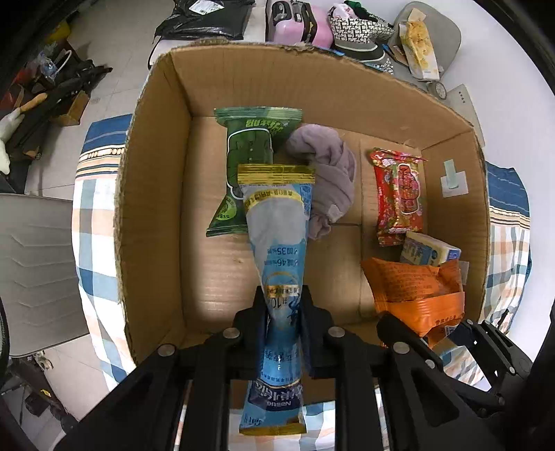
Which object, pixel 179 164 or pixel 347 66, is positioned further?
pixel 179 164

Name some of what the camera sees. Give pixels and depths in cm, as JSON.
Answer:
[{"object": "open brown cardboard box", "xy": [156, 173], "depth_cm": 13.7}]

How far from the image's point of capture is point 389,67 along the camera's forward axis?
586 mm

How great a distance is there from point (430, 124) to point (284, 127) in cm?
17.9

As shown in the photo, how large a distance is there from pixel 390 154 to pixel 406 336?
0.201 meters

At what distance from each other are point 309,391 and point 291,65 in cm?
24.7

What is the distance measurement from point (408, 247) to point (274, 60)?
222mm

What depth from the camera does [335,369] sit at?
65 millimetres

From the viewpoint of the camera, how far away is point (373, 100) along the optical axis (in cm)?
16.4

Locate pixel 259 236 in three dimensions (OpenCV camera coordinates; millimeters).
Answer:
(-9, 0, 97)

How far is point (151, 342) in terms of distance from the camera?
0.379ft

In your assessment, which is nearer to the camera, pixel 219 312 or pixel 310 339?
pixel 310 339

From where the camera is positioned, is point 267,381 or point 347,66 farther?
point 347,66

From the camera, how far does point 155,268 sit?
14.1 cm

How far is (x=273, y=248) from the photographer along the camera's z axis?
9.5cm

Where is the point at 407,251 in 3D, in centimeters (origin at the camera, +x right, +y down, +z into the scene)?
(14.1, 1.8, 20.4)

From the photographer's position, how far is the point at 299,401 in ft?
0.306

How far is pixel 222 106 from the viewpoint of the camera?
0.606 ft
